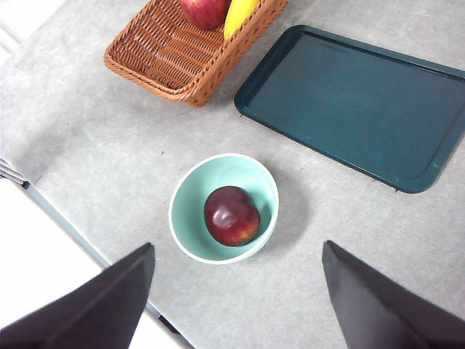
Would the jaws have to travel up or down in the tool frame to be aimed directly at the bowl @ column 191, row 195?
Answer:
down
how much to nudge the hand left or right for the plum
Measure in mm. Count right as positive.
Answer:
-8
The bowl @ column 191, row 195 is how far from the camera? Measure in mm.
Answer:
392
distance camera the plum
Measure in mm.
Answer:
334
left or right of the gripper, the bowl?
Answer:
left
